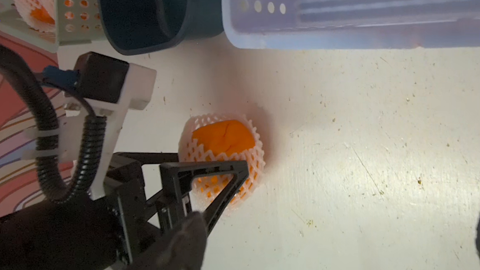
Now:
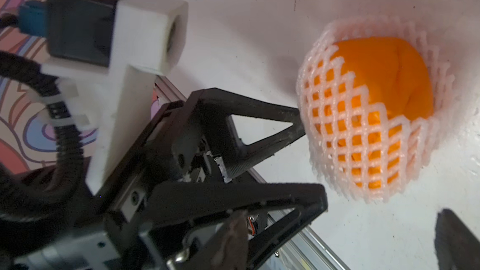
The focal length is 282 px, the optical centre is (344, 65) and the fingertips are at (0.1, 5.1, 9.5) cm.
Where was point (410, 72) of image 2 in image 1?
[232, 134]
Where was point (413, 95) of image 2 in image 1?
[233, 144]
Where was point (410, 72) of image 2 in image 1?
[232, 134]
